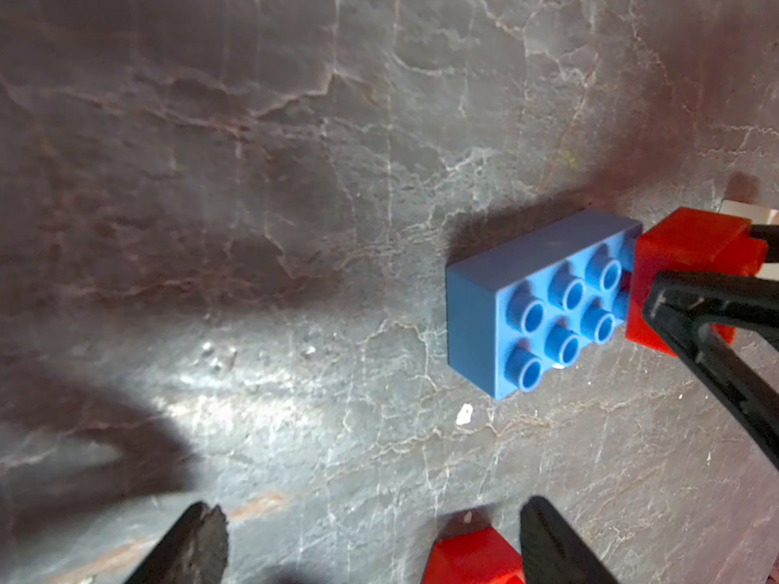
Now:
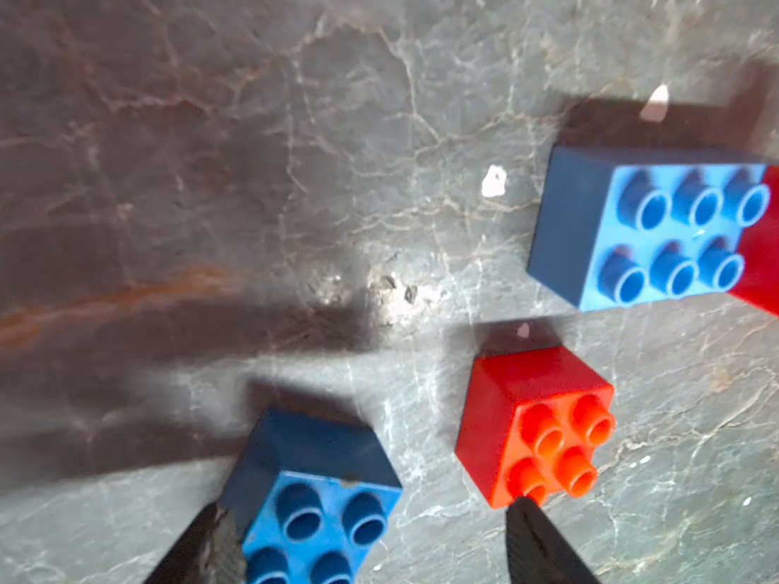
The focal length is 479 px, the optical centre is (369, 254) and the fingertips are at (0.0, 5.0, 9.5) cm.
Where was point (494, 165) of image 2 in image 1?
[466, 403]
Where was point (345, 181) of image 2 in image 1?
[376, 422]
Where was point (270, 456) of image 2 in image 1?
out of view
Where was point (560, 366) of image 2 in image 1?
[490, 543]
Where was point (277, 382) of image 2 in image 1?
[296, 578]
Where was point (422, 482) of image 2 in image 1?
out of view
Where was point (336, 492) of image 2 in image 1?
out of view
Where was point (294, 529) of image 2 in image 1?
out of view
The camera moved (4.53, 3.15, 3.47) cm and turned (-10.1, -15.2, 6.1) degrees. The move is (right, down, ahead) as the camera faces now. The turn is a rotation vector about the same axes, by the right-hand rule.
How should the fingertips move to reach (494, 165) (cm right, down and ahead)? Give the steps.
Same point in image 1: (466, 403)
Lens distortion: small, but non-square pixels can throw off triangulation
Depth by eye: about 10.9 cm
Right of the camera = (x - centre x) * depth / focal length = (494 - 369) * 10.9 / 479 = 2.8 cm
Down from the camera = (y - centre y) * depth / focal length = (165 - 254) * 10.9 / 479 = -2.0 cm
From the fingertips = (right, down, depth) - fingertips = (2.8, -2.0, 10.9) - (0.0, 5.0, 9.5) = (2.8, -7.0, 1.4) cm
Between the fingers? no
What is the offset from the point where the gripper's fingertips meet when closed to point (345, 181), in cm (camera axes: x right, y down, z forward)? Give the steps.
Same point in image 1: (376, 422)
Lens distortion: small
With the camera's turn undone = (376, 422) rotated by (10.1, 15.2, -6.1) degrees = (517, 328)
Parallax in x = 517 - 345 = 172 px
Pixels from centre = 517 - 369 = 148 px
Depth = (focal length * move right - pixels from centre * move ahead) / parallax = (479 * 4.53 - 148 * 3.47) / 172 = (2169.87 - 513.56) / 172 = 1656.31 / 172 = 9.6 cm
Right of the camera = (x - centre x) * depth / focal length = (345 - 369) * 9.6 / 479 = -0.5 cm
Down from the camera = (y - centre y) * depth / focal length = (181 - 254) * 9.6 / 479 = -1.5 cm
From the fingertips = (right, down, depth) - fingertips = (-0.5, -1.5, 9.6) - (0.0, 5.0, 9.5) = (-0.5, -6.5, 0.1) cm
Between the fingers? no
